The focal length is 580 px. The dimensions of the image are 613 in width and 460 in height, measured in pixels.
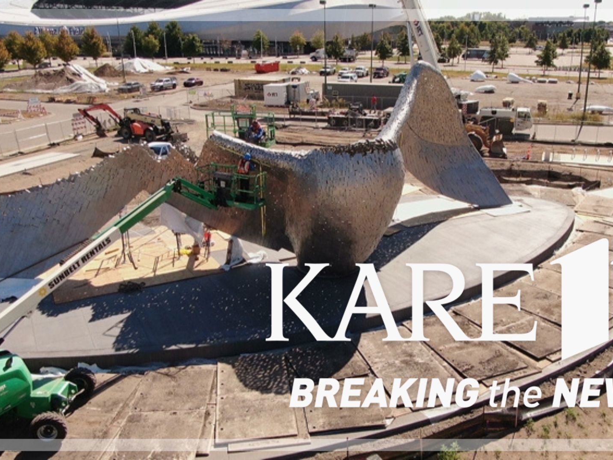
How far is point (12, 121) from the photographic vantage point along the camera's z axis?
47.9m

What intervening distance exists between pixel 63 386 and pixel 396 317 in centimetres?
801

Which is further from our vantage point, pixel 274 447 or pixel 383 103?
pixel 383 103

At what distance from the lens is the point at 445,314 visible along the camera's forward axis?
47.8ft

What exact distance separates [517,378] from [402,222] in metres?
9.44

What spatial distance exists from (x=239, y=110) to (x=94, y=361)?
35304 millimetres

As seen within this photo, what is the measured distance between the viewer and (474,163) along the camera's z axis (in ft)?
72.6

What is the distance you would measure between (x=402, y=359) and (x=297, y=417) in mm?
3105

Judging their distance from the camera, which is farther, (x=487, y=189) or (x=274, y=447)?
(x=487, y=189)

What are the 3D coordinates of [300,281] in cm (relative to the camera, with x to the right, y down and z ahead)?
(-15, 147, 1656)

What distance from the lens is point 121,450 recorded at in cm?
1093

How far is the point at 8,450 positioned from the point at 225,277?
7413 mm

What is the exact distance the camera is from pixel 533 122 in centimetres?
4130

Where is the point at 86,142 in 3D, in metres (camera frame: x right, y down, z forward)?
(-14.65, -5.84, 39.48)

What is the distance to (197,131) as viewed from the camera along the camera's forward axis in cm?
4247

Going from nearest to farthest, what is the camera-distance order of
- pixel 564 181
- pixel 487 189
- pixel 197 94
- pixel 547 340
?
pixel 547 340, pixel 487 189, pixel 564 181, pixel 197 94

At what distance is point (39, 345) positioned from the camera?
14240 millimetres

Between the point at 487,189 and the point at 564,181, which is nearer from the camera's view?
the point at 487,189

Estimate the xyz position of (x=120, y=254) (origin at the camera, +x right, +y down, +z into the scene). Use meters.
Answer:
(-6.02, 0.81, 19.14)

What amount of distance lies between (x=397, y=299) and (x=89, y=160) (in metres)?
24.2

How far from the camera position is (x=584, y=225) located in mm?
21039

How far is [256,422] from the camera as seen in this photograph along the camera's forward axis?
37.7 ft

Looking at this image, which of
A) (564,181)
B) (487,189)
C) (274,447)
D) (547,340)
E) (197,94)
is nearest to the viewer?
(274,447)
